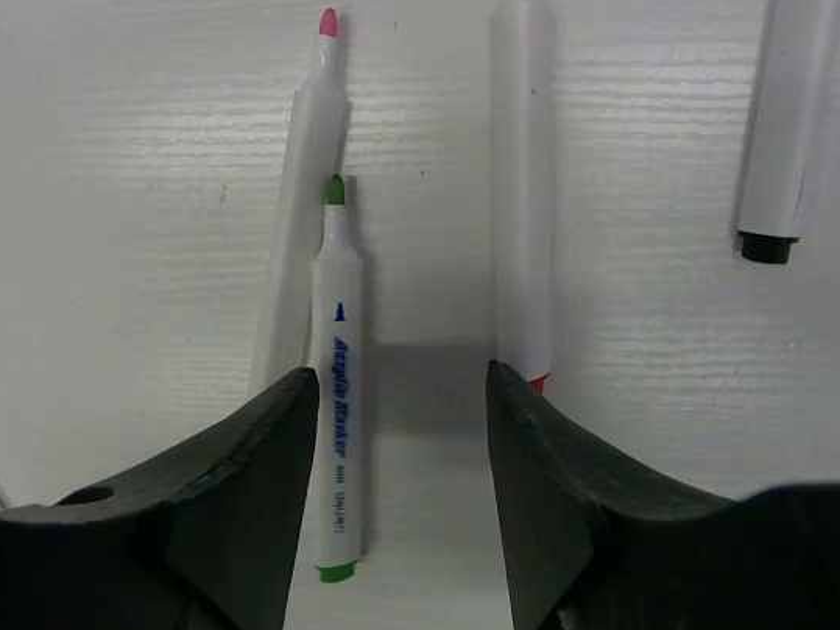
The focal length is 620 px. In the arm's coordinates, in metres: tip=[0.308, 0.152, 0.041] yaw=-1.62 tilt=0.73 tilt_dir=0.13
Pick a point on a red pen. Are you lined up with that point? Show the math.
Red pen: at (522, 156)
Where the gripper would land if lowered vertically: (412, 363)
Error right in the picture: about 0.028 m
Error up in the picture: about 0.052 m
Picture right, in the arm's axes = (cos(yaw), sin(yaw)) = (cos(-1.62), sin(-1.62)) = (-0.049, -0.999)
Picture up, in the arm's axes = (-sin(yaw), cos(yaw)) = (0.999, -0.049)
Move = error right * picture right + error up * picture up = 0.028 * (-0.049, -0.999) + 0.052 * (0.999, -0.049) = (0.051, -0.031) m
Goal = tip + move = (0.308, 0.152) + (0.051, -0.031) = (0.359, 0.121) m
Distance to move = sqrt(0.051^2 + (-0.031)^2) = 0.060 m
Lined up (within 0.02 m)? 0.060 >= 0.02, so no
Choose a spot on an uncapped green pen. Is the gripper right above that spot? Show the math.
Uncapped green pen: at (337, 390)
Where the gripper would land if lowered vertically: (412, 363)
Error right in the picture: about -0.019 m
Error up in the picture: about -0.006 m
Picture right, in the arm's axes = (cos(yaw), sin(yaw)) = (cos(-1.62), sin(-1.62)) = (-0.049, -0.999)
Picture up, in the arm's axes = (-sin(yaw), cos(yaw)) = (0.999, -0.049)
Move = error right * picture right + error up * picture up = -0.019 * (-0.049, -0.999) + (-0.006) * (0.999, -0.049) = (-0.005, 0.019) m
Goal = tip + move = (0.308, 0.152) + (-0.005, 0.019) = (0.303, 0.171) m
Distance to move = sqrt((-0.005)^2 + 0.019^2) = 0.01965 m
Lined up (within 0.02 m)? 0.01965 < 0.02, so yes
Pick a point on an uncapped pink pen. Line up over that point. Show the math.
Uncapped pink pen: at (303, 219)
Where the gripper would land if lowered vertically: (412, 363)
Error right in the picture: about -0.027 m
Error up in the picture: about 0.039 m
Picture right, in the arm's axes = (cos(yaw), sin(yaw)) = (cos(-1.62), sin(-1.62)) = (-0.049, -0.999)
Picture up, in the arm's axes = (-sin(yaw), cos(yaw)) = (0.999, -0.049)
Move = error right * picture right + error up * picture up = -0.027 * (-0.049, -0.999) + 0.039 * (0.999, -0.049) = (0.040, 0.025) m
Goal = tip + move = (0.308, 0.152) + (0.040, 0.025) = (0.348, 0.177) m
Distance to move = sqrt(0.040^2 + 0.025^2) = 0.047 m
Lined up already (within 0.02 m)? 0.047 >= 0.02, so no
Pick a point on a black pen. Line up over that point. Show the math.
Black pen: at (794, 78)
Where the gripper would land if lowered vertically: (412, 363)
Error right in the picture: about 0.087 m
Error up in the picture: about 0.068 m
Picture right, in the arm's axes = (cos(yaw), sin(yaw)) = (cos(-1.62), sin(-1.62)) = (-0.049, -0.999)
Picture up, in the arm's axes = (-sin(yaw), cos(yaw)) = (0.999, -0.049)
Move = error right * picture right + error up * picture up = 0.087 * (-0.049, -0.999) + 0.068 * (0.999, -0.049) = (0.064, -0.090) m
Goal = tip + move = (0.308, 0.152) + (0.064, -0.090) = (0.372, 0.062) m
Distance to move = sqrt(0.064^2 + (-0.090)^2) = 0.110 m
Lined up already (within 0.02 m)? 0.110 >= 0.02, so no
